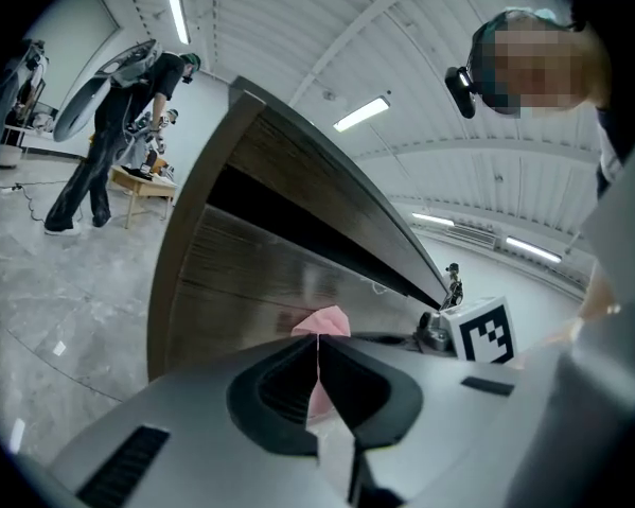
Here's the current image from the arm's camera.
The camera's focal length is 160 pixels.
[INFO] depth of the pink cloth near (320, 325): 0.167 metres
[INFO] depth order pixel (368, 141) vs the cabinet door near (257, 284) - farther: pixel (368, 141)
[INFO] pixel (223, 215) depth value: 0.101 metres
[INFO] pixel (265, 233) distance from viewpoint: 0.122 metres
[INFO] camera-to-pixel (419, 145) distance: 2.105 metres
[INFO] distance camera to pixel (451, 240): 3.658 metres
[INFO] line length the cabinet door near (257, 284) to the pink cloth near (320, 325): 0.084 metres
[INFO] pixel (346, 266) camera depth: 0.183 metres
